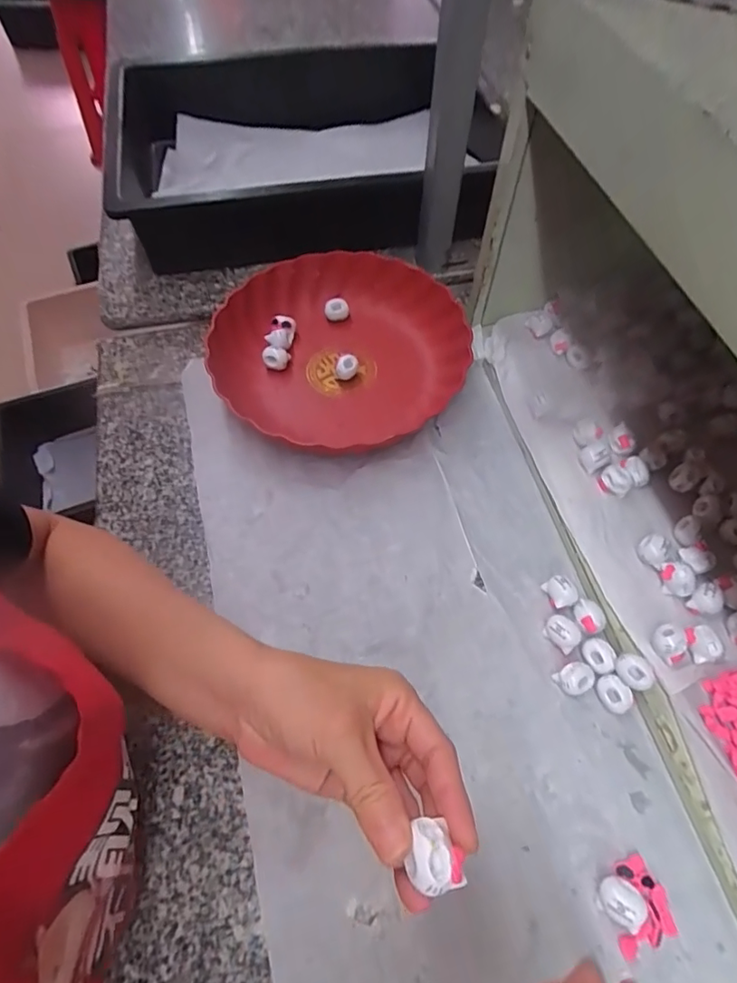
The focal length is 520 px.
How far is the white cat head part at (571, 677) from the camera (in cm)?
37.2
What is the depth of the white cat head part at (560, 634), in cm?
39.0
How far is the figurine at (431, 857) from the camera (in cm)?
20.7
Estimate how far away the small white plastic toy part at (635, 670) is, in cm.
36.6
